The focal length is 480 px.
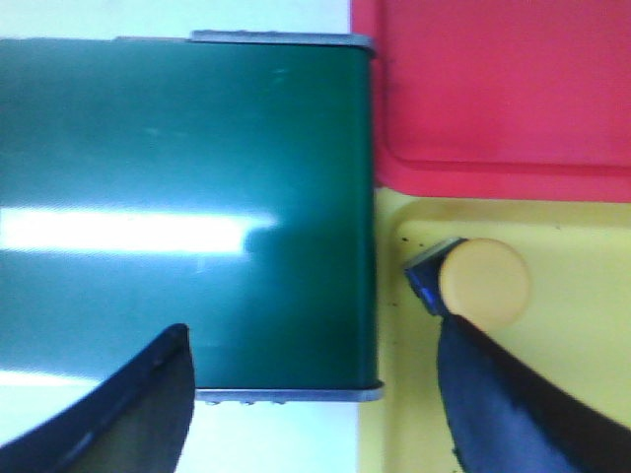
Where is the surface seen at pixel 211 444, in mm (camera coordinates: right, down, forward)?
(-57, 123, 274)

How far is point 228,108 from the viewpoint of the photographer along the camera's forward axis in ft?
0.693

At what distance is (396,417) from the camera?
0.904 ft

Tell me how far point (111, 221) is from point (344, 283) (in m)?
0.103

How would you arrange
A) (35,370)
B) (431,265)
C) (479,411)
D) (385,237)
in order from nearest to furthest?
1. (479,411)
2. (35,370)
3. (431,265)
4. (385,237)

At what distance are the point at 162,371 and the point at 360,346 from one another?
0.131 m

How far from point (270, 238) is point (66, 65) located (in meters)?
0.114

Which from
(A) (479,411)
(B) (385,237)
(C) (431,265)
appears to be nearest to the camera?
(A) (479,411)

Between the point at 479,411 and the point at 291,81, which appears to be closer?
the point at 479,411

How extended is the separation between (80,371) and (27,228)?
0.210 feet

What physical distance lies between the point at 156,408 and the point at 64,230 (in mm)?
143

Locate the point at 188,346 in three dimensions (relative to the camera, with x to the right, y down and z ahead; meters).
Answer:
(-0.027, 0.027, 0.107)

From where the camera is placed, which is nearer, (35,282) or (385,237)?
(35,282)

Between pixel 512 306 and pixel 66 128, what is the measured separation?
0.203m

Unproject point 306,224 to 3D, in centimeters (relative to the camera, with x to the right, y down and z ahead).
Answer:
(-0.3, 0.0, 21.1)

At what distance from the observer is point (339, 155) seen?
21.3 cm

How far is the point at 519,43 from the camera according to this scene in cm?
29.1

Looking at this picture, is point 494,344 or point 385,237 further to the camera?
point 385,237

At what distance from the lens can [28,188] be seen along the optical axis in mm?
206

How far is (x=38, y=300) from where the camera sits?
0.670ft

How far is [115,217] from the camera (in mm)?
207

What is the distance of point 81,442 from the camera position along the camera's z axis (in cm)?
6.9

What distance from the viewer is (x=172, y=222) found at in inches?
8.19
